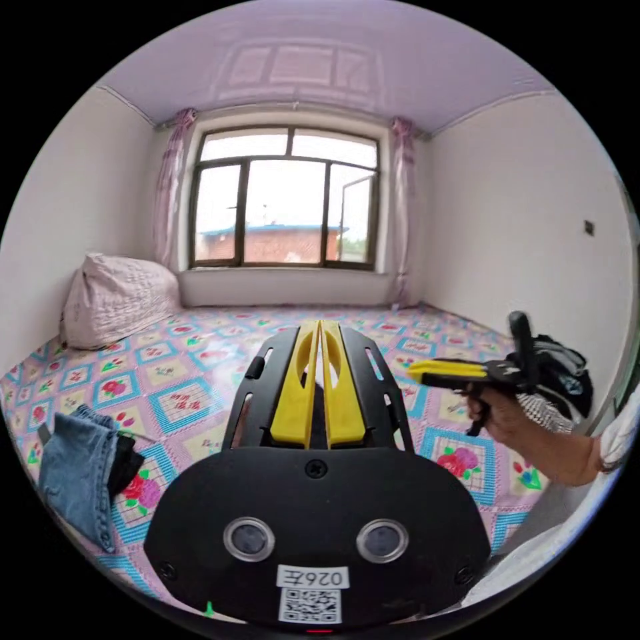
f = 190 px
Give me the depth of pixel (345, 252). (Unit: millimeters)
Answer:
It's 1835 millimeters away.
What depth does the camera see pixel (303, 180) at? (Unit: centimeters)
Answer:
Depth: 148.4 centimeters.
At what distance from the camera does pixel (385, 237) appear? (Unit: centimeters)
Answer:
I'd estimate 169.2 centimeters.
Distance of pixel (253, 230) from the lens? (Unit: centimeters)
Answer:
154.8 centimeters or so.
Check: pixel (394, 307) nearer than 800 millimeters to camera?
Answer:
No.
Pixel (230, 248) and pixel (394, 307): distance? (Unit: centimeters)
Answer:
Straight line: 168.1 centimeters.
